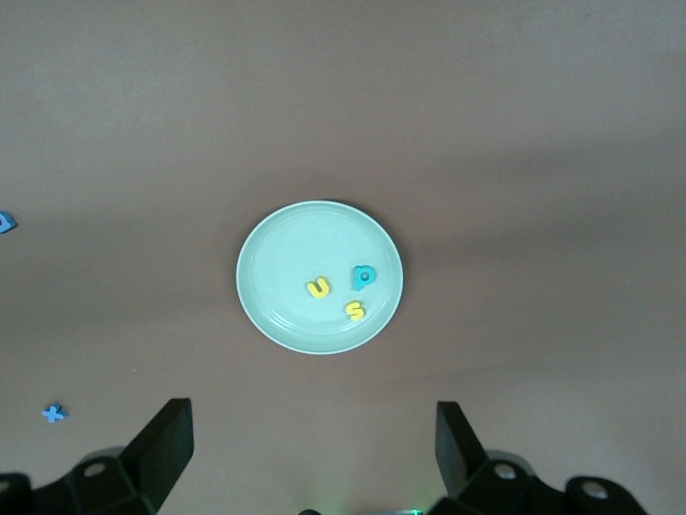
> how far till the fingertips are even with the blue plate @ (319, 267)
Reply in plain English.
The gripper's remaining advance to be level with the blue plate @ (319, 267) is 34.8 centimetres.
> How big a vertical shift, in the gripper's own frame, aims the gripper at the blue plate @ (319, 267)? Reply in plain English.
Viewed through the wrist-mounted camera, the blue plate @ (319, 267) is displaced vertically from the gripper's boresight by 0.9 centimetres up.
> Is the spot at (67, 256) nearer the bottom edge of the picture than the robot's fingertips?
No.
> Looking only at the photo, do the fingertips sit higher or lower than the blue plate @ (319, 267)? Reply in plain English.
The fingertips are lower in the photo.
